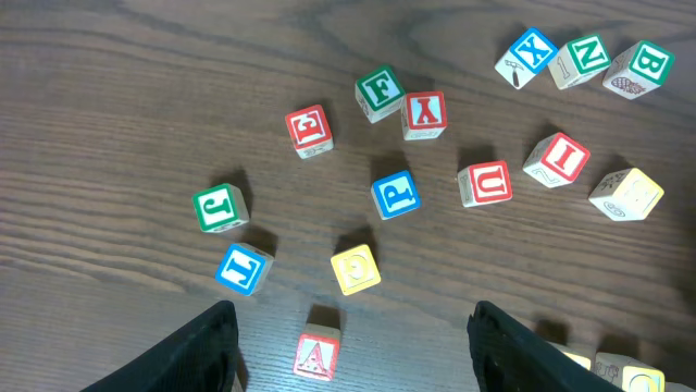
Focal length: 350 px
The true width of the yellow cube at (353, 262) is 1.1 inches.
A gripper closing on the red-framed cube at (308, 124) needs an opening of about 1.2 inches.
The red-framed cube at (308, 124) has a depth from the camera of 10.8 inches.
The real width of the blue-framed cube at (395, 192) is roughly 1.3 inches.
